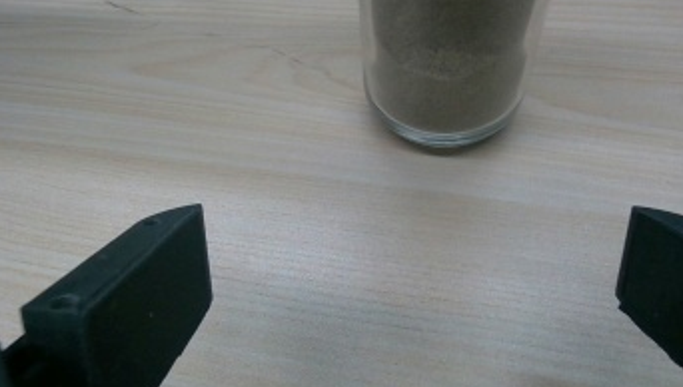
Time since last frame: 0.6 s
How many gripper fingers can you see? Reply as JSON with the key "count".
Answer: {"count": 2}
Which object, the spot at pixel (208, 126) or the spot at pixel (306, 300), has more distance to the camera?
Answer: spot at pixel (208, 126)
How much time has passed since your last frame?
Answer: It has been 0.6 s since my last frame.
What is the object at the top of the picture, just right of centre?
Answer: A clear glass container of grey-brown powder
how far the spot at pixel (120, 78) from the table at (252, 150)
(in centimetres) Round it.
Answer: 11
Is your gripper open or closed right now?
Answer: My gripper is open.
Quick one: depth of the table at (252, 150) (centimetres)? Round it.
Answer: 22
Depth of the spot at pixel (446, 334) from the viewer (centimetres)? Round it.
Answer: 15
